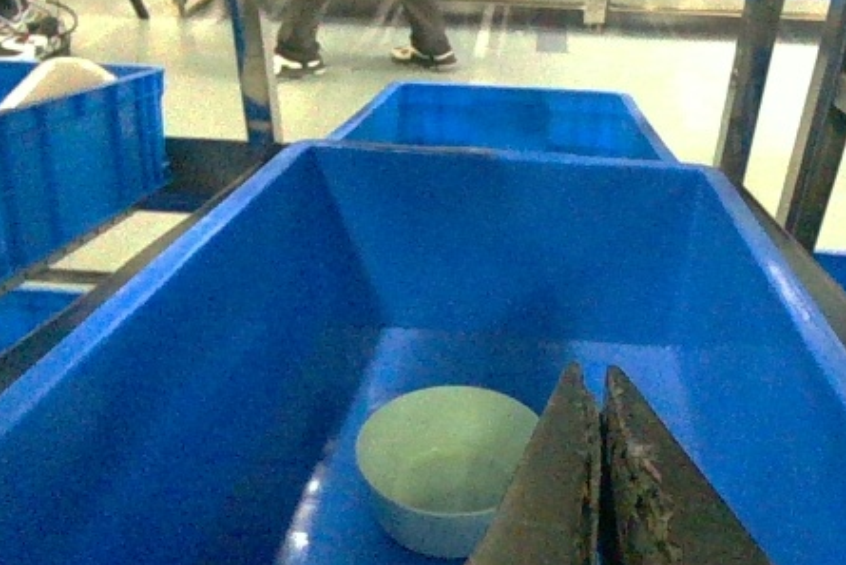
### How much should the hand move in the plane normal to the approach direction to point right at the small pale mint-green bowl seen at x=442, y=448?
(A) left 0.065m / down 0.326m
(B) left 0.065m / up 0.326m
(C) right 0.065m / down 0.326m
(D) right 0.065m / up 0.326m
(A)

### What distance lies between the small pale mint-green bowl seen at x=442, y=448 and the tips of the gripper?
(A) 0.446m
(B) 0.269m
(A)

